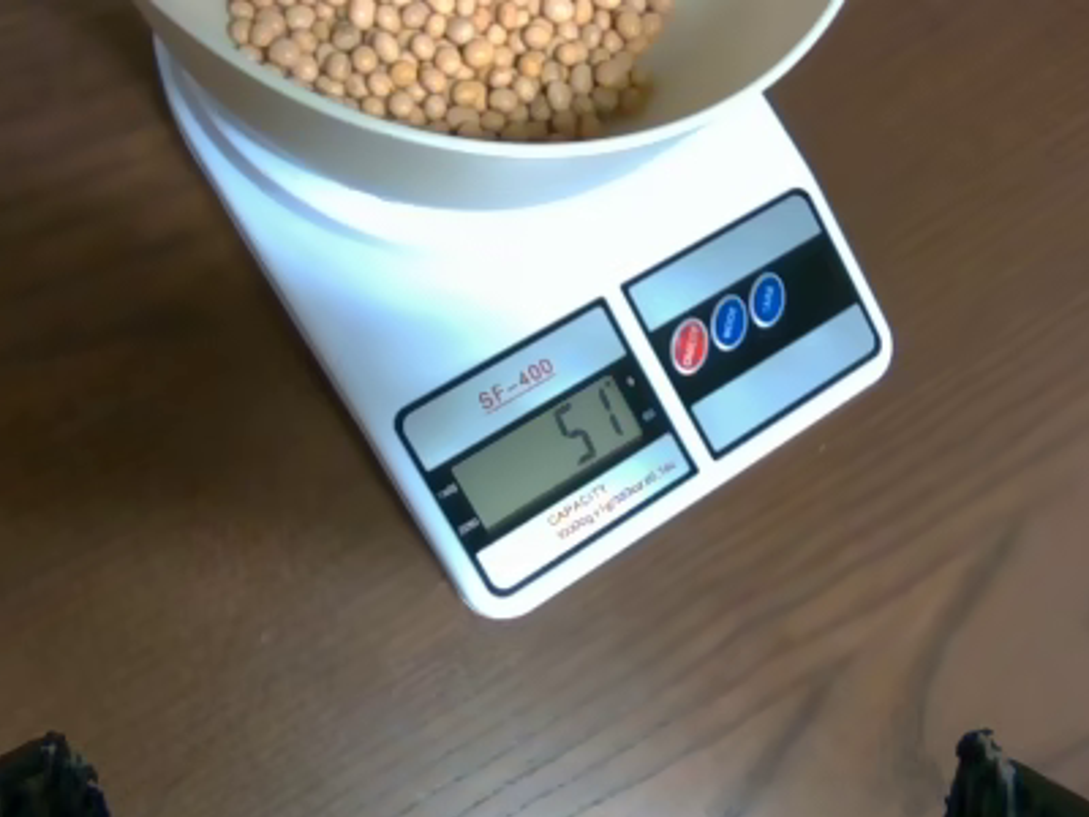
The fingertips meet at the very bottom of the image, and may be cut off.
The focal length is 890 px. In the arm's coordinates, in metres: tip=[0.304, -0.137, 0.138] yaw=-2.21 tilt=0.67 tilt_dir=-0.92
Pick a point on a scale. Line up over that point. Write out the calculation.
Scale: pixel (586, 344)
Spot straight below the gripper: (406, 715)
Offset right in the image: about 0.044 m
Offset up in the image: about 0.099 m
Image right, in the arm's axes = (cos(yaw), sin(yaw)) = (cos(-2.21), sin(-2.21)) = (-0.597, -0.803)
Image up, in the arm's axes = (-sin(yaw), cos(yaw)) = (0.803, -0.597)
Move = offset right * image right + offset up * image up = 0.044 * (-0.597, -0.803) + 0.099 * (0.803, -0.597) = (0.053, -0.094) m
New position = tip + move = (0.304, -0.137) + (0.053, -0.094) = (0.357, -0.231) m
Distance to move = sqrt(0.053^2 + (-0.094)^2) = 0.108 m
Lined up before the move (within 0.02 m)? 0.108 >= 0.02, so no
